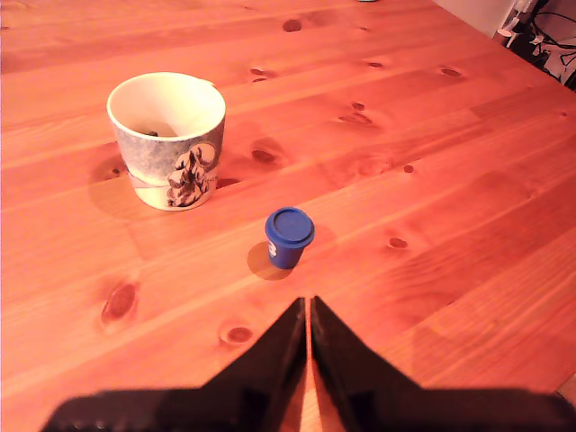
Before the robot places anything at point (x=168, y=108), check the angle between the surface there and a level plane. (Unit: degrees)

86

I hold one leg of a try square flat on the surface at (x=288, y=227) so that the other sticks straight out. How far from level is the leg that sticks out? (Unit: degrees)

89

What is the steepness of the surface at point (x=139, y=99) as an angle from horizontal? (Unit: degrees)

82

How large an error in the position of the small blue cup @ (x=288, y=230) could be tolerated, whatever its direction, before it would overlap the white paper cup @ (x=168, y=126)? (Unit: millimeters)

62

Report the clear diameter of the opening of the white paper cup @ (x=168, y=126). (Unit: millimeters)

77

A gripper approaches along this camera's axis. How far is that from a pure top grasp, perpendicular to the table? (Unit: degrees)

41

